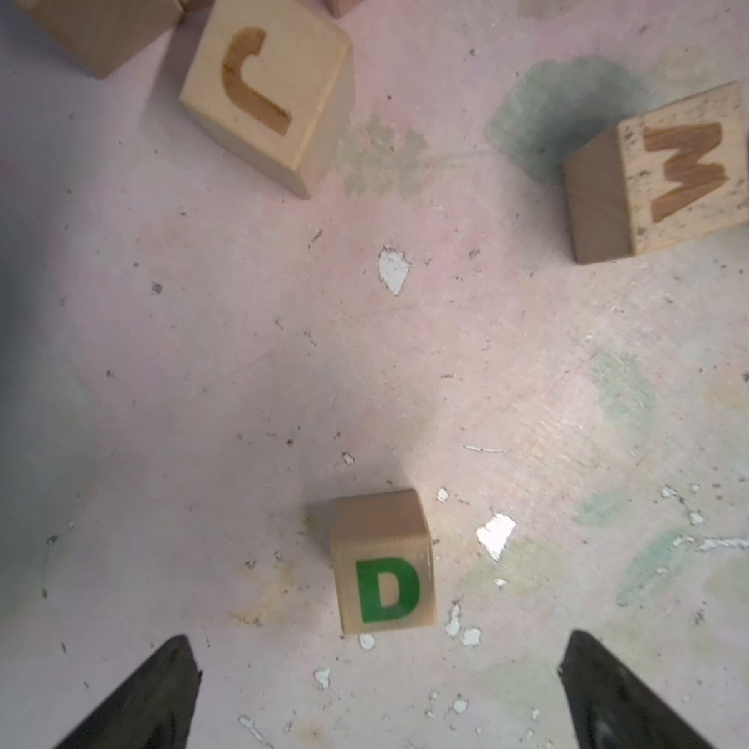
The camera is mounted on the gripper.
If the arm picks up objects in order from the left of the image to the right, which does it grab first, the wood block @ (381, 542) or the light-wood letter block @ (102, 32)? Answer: the light-wood letter block
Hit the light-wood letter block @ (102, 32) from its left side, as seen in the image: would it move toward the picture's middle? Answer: yes
